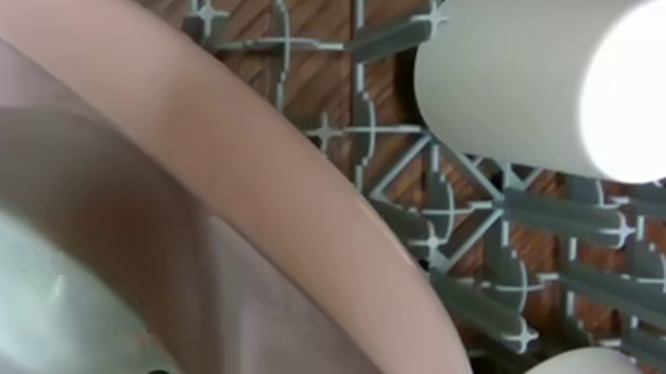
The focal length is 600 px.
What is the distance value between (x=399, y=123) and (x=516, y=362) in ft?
0.384

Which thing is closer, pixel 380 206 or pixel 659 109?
pixel 659 109

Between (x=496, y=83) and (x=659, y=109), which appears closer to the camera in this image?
(x=659, y=109)

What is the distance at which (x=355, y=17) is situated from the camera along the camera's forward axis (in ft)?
0.912

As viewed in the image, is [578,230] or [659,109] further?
[578,230]

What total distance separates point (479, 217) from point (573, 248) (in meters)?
0.054

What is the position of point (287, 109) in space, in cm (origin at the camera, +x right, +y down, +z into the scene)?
(-2.2, -3.6, 27.6)

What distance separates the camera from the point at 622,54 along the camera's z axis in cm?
18.5

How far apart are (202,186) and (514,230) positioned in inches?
10.08

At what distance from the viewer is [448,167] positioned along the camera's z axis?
29.1cm

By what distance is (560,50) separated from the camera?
19.2 centimetres

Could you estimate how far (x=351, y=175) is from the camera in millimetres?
281

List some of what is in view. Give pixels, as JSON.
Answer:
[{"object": "round pale-pink plate", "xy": [210, 112]}]

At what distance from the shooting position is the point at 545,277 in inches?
12.41

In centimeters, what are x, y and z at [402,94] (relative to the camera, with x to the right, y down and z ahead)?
(3.1, -4.3, 28.4)

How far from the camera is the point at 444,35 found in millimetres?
233

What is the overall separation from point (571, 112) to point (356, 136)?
10.8 cm

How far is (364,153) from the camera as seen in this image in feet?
0.909
